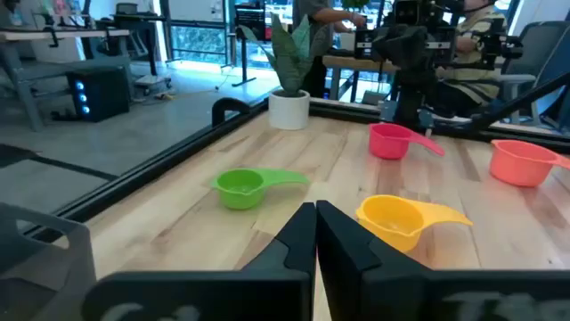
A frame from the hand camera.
**Question:** fingers -> the yellow cup at (394, 217): lateral, vertical, depth (metres)?
**Answer:** Right 0.122 metres; down 0.128 metres; forward 0.215 metres.

**Question:** Along the line the hand is pointing, how far ahead of the fingertips does the green cup at (242, 184) lie (metres)?
**Answer:** 0.284 metres.

**Question:** left shift needed to align gripper with the green cup at (242, 184)? Yes or no?
**Answer:** Yes.

